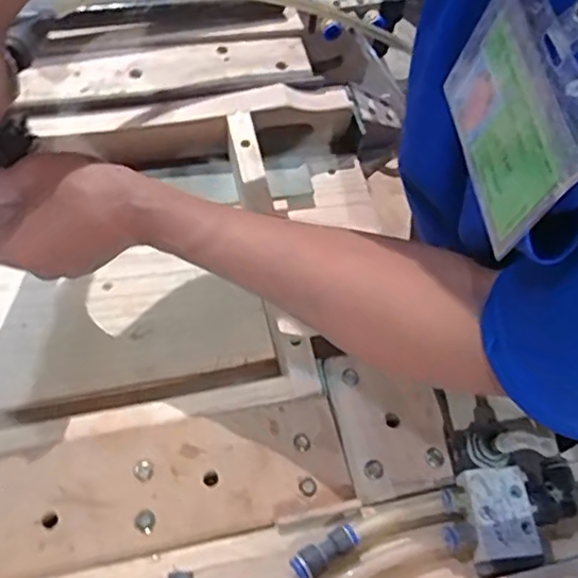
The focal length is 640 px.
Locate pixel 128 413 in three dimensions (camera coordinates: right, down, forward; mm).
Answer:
(-109, 84, 435)

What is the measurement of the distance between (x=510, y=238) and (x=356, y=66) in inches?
18.08

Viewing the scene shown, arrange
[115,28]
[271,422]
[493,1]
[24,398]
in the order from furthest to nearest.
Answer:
[115,28] → [24,398] → [271,422] → [493,1]

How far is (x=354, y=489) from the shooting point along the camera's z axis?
0.407 m

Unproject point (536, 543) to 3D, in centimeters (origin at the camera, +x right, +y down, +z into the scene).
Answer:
(14.2, 14.6, 37.3)

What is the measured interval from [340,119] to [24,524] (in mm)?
426

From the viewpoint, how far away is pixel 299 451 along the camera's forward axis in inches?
16.74

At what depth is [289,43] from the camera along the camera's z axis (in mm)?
615

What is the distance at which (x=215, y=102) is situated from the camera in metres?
0.569

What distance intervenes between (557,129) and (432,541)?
258mm

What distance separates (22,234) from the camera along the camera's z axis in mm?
402

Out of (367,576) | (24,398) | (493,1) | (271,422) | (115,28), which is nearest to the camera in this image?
(493,1)

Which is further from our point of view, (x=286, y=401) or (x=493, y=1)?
(x=286, y=401)

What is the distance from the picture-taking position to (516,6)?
0.252 m

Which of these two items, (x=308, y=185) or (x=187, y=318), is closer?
(x=187, y=318)

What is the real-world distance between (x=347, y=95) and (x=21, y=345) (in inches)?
14.46

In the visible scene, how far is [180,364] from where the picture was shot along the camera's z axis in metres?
0.505

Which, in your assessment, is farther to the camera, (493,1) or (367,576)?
(367,576)

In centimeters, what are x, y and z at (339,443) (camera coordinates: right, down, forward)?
(3.3, 10.1, 42.4)

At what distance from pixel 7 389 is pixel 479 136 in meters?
0.387

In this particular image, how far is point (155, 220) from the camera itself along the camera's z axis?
0.386 metres

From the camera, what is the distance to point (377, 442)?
0.422 metres

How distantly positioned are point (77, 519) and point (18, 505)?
3.7cm
